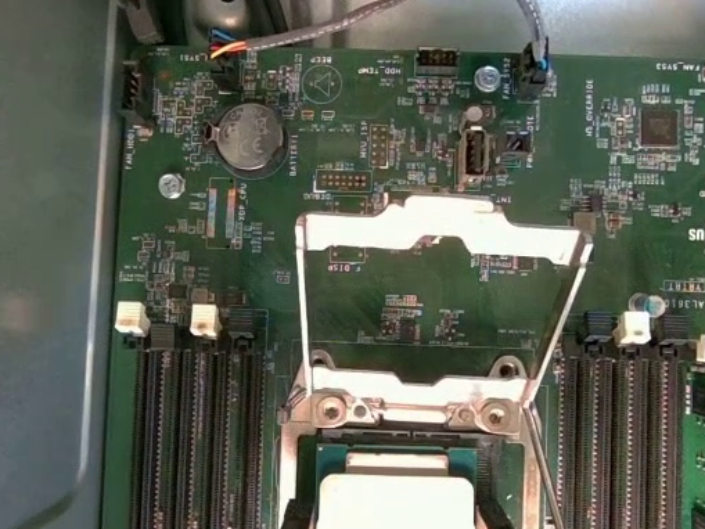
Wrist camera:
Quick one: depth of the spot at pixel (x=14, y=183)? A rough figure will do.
13 centimetres
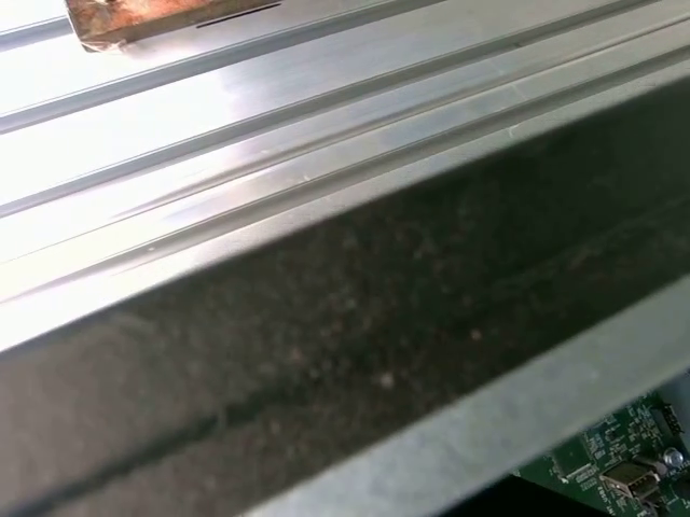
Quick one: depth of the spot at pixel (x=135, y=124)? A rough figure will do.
20 centimetres
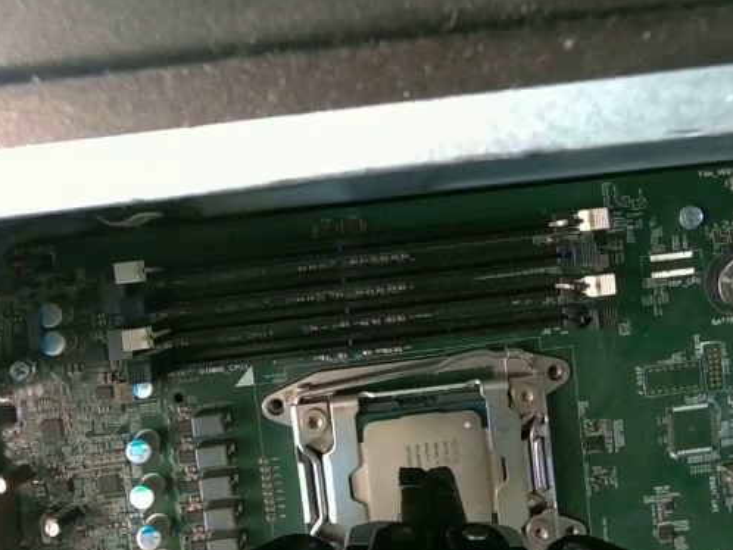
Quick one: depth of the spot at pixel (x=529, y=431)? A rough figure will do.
19 centimetres
